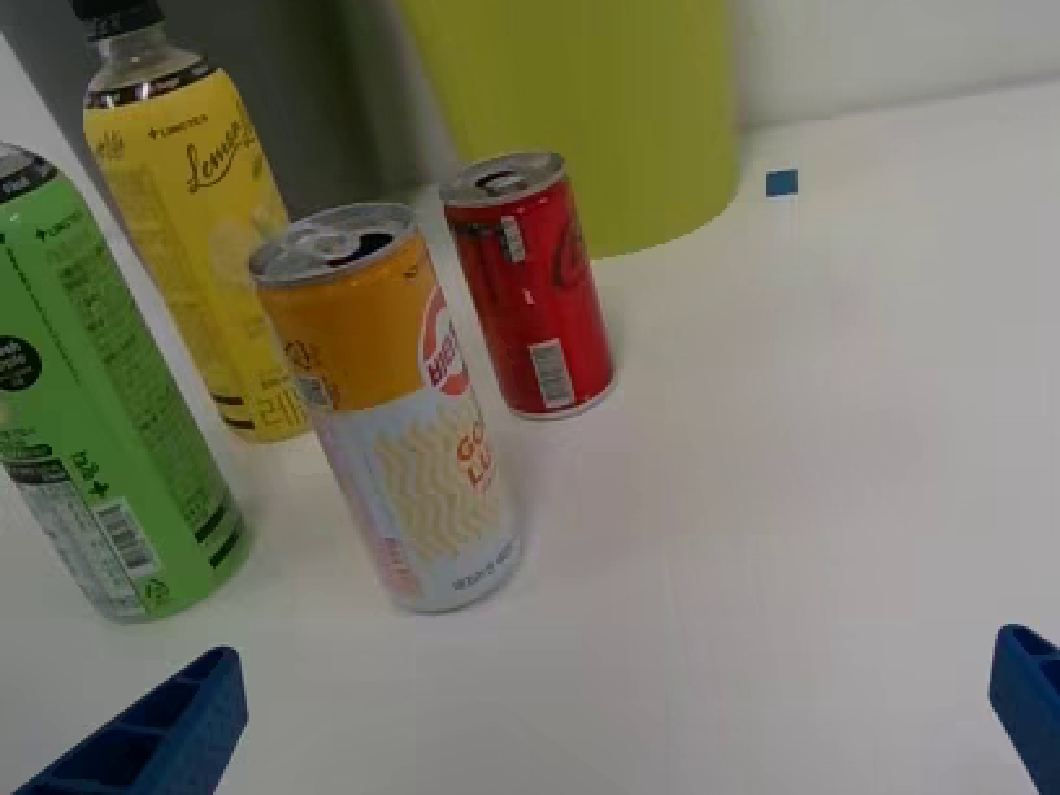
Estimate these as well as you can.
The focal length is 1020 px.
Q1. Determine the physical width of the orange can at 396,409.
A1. 51 mm.

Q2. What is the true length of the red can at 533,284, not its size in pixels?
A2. 113 mm.

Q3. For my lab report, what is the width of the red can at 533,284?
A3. 51 mm.

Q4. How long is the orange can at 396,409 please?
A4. 140 mm.

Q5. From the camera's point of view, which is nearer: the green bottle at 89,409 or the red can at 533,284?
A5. The green bottle.

